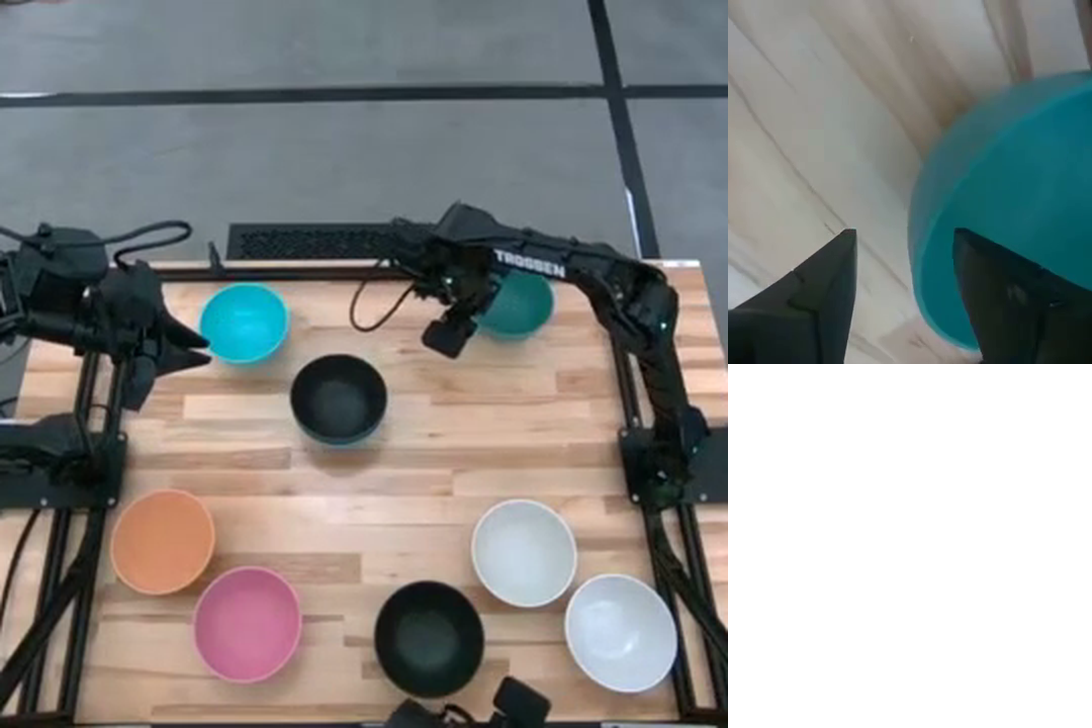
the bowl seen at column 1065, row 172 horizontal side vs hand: Right
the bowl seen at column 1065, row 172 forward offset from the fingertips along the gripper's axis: 91 mm
